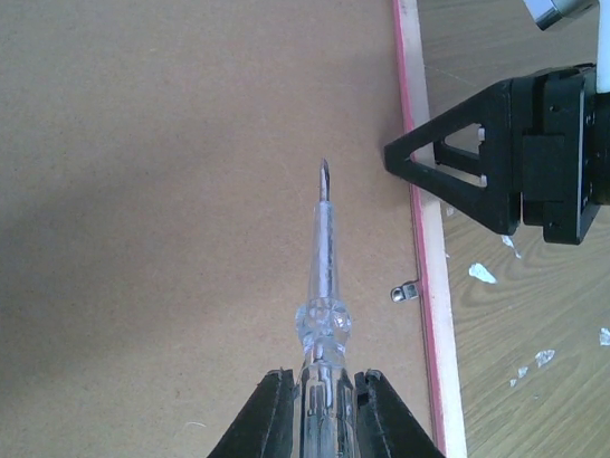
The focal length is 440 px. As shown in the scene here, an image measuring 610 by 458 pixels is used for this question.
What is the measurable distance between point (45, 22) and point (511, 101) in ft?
0.663

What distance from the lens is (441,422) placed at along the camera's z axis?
0.760ft

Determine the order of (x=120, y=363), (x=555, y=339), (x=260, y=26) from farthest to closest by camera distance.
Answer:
1. (x=555, y=339)
2. (x=260, y=26)
3. (x=120, y=363)

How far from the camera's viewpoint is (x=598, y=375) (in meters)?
0.287

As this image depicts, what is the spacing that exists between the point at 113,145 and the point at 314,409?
0.163m

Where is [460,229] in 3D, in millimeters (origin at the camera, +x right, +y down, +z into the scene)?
(98, 0, 270)

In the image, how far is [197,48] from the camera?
0.222 metres

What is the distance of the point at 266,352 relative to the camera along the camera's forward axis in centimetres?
20.0

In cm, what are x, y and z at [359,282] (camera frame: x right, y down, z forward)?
(2.8, 2.8, 22.7)

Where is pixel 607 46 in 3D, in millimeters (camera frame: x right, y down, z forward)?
(119, -72, 168)

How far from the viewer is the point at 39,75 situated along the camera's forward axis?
0.629ft

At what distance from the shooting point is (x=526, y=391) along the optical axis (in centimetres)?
26.1

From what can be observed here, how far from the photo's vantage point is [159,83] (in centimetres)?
21.1

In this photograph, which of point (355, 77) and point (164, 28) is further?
point (355, 77)

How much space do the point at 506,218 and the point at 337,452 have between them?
0.157m

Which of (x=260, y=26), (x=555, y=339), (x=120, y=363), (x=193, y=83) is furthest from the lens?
(x=555, y=339)

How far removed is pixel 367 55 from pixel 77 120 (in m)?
0.163

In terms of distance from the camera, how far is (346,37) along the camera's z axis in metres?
0.261

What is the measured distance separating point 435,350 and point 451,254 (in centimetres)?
6.0

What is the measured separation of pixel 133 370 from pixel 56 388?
0.028 meters

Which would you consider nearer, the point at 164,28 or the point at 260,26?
the point at 164,28

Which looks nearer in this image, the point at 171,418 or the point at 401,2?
the point at 171,418

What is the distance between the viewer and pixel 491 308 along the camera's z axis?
0.869 ft
